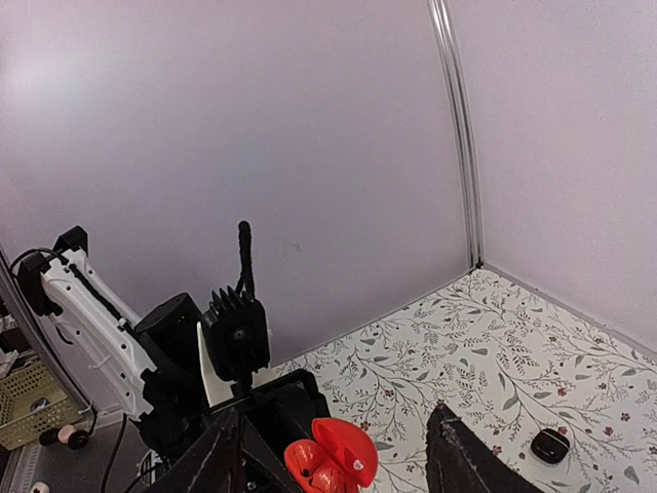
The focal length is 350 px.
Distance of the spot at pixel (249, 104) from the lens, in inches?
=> 22.9 in
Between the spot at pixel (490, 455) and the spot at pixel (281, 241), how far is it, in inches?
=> 25.0 in
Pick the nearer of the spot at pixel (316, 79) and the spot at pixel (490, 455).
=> the spot at pixel (490, 455)
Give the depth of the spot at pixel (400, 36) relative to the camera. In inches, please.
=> 25.1 in
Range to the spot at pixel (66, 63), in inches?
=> 16.9 in
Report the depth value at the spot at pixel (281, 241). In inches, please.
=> 26.9 in
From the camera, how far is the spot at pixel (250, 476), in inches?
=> 7.0 in
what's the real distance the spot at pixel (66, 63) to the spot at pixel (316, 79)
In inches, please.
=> 18.3 in
